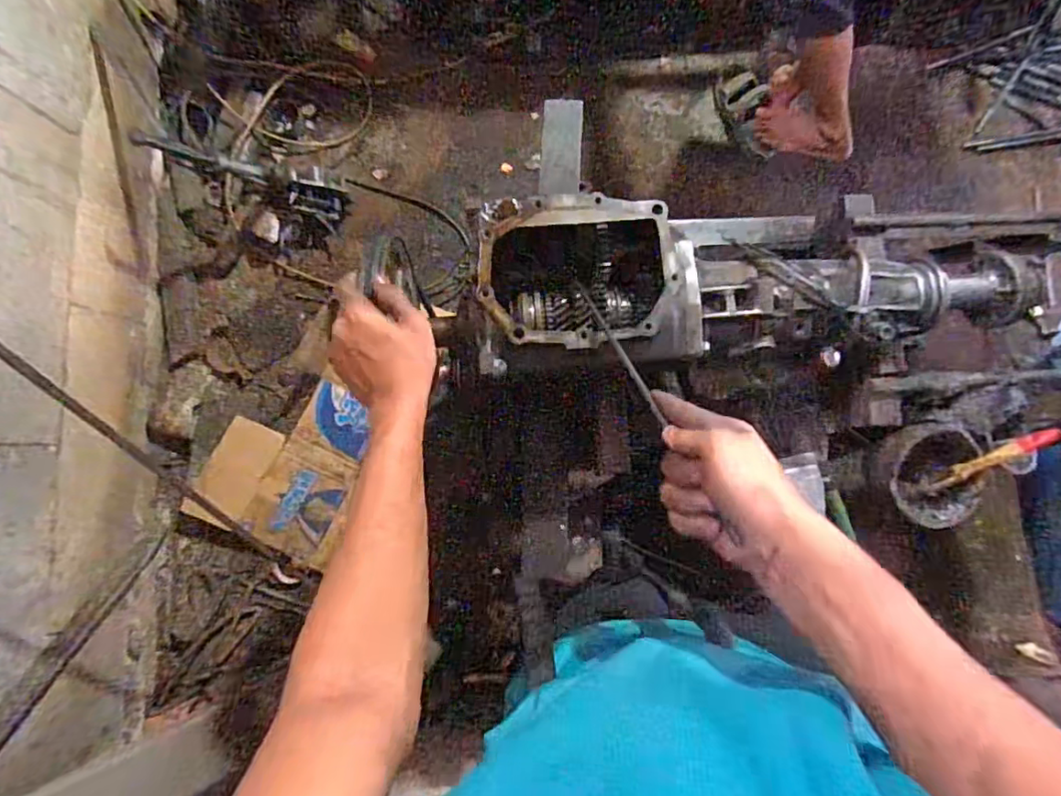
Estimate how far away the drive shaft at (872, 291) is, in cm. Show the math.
Edge pixels: (700, 289), (1048, 293)
Real span ≈ 39.4 cm
Apparent span = √((1048 - 700)² + (293 - 289)²) = 348 px
Focal length ≈ 570 px
Depth = focal length · real span / apparent span = 570 · 39.4 / 348 = 64.5 cm
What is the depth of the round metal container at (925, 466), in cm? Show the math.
Edge pixels: (871, 476), (986, 476)
Real span ≈ 14.3 cm
Apparent span = 986 - 871 = 115 px
Depth = focal length · real span / apparent span = 570 · 14.3 / 115 = 70.9 cm
